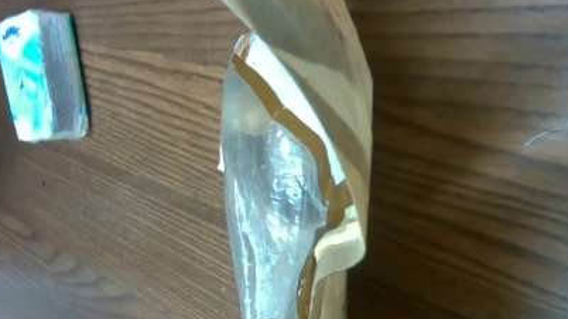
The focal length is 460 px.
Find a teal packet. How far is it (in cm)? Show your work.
Location: (33, 34)
Edges: (29, 10), (52, 138)
Size in pixels = √((52 - 29)² + (138 - 10)²) = 130 px
Real size ≈ 7.4 cm
Depth = focal length · real size / size in pixels = 460 · 7.4 / 130 = 26.2 cm
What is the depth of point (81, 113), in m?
0.284
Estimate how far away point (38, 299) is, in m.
0.411
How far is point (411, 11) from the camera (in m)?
0.158
